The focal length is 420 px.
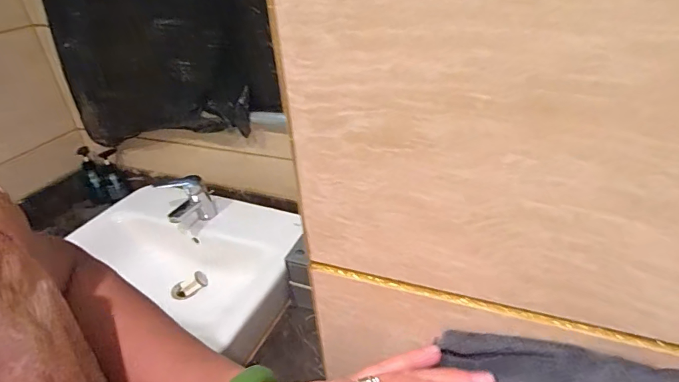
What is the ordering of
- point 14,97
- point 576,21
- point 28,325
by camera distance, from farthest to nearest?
point 14,97, point 28,325, point 576,21

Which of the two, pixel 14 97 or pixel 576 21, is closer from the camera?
pixel 576 21

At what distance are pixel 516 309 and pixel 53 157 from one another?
51.19 inches

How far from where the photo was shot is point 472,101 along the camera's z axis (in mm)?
181

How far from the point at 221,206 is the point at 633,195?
950 mm

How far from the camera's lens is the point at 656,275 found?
0.632 ft

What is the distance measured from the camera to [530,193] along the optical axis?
194 mm

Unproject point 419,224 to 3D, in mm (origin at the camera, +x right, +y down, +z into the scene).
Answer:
(44, 18, 229)

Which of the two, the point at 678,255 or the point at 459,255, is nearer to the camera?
the point at 678,255

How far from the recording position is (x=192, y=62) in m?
0.92

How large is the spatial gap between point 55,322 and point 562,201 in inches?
10.72

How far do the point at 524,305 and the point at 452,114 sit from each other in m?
0.12

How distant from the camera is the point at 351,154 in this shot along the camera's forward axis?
0.22 m

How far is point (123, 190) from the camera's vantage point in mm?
1201

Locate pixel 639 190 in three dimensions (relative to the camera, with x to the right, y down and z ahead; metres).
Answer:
(0.128, 0.000, 0.174)

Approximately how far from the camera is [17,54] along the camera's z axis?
104.2 centimetres

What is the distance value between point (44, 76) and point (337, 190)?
3.886ft

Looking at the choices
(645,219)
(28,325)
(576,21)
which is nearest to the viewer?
(576,21)

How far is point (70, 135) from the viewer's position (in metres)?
1.18

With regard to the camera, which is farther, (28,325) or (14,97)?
(14,97)

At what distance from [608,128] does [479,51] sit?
6.1 centimetres

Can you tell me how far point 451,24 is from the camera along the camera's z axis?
16.6cm

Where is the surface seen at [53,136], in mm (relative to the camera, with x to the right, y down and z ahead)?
(-780, -149, 1158)
